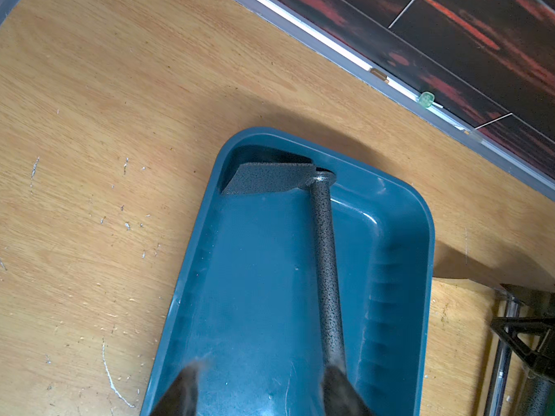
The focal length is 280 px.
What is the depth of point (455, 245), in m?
0.41
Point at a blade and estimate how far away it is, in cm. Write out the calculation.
Location: (270, 179)
Edges: (230, 179), (316, 176)
Span in pixels = √((316 - 230)² + (179 - 176)²) = 86 px
Actual span ≈ 9.6 cm
Distance = focal length · actual span / span in pixels = 280 · 9.6 / 86 = 31.3 cm
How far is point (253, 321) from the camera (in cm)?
30.8
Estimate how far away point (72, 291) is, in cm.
27.3
